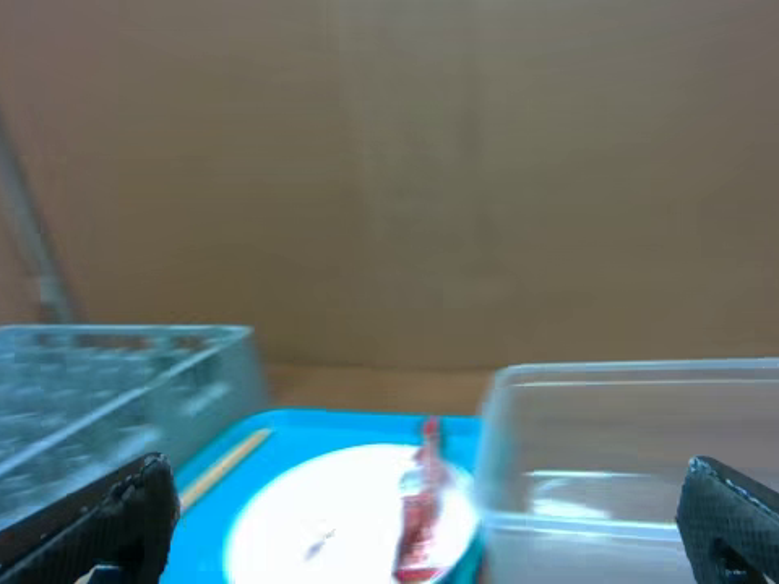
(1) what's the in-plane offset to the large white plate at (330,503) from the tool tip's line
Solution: left by 0.082 metres, then down by 0.278 metres
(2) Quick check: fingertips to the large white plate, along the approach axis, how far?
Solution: 0.257 metres
